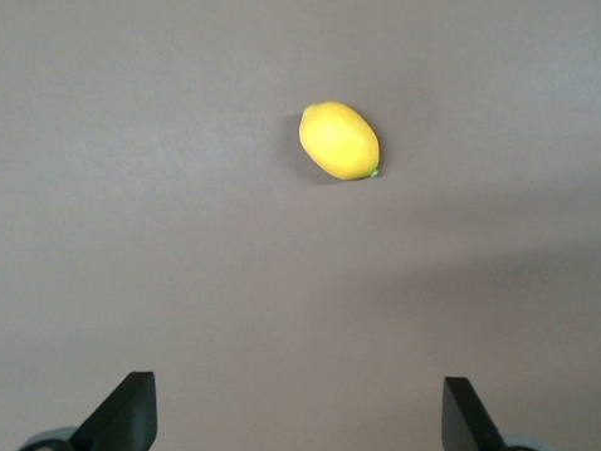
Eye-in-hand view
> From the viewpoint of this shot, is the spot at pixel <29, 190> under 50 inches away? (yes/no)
Yes
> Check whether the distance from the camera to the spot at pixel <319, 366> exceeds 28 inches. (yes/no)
No
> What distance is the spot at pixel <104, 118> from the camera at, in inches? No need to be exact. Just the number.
20
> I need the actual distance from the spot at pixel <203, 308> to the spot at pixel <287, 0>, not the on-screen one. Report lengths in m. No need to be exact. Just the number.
0.33
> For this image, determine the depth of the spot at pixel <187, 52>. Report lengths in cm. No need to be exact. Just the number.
51
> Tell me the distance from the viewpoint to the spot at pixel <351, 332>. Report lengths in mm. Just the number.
528
